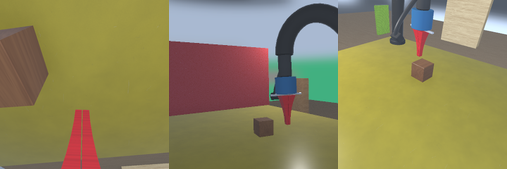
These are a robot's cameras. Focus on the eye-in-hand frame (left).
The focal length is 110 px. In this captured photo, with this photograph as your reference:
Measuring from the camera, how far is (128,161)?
1888 mm

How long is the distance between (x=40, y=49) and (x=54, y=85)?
0.053 meters

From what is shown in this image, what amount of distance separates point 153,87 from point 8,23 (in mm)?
194

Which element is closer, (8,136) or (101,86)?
(101,86)

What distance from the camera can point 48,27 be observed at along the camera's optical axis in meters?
0.110

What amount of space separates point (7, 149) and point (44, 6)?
334mm

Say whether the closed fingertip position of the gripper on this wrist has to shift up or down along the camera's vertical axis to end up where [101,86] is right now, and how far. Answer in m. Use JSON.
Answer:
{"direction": "up", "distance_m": 0.030}

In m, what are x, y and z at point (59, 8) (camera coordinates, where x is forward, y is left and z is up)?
(0.101, 0.023, 0.071)

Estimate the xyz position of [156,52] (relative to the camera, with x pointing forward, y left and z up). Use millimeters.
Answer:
(130, -81, 37)

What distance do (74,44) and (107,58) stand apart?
0.136 feet

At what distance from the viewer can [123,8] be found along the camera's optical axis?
0.338 ft

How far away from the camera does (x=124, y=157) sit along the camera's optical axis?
1.784 meters

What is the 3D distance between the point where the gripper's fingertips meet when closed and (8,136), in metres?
0.217

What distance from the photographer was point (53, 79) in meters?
0.147

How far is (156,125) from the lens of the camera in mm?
216

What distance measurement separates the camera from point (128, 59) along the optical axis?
13.4 cm

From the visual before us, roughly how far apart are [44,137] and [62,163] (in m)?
2.153

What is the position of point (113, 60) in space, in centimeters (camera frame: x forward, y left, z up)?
(13.4, -3.4, 2.9)

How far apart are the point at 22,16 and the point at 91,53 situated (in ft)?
0.258

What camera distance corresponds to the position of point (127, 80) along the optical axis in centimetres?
15.1

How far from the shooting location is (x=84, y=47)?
0.123 meters
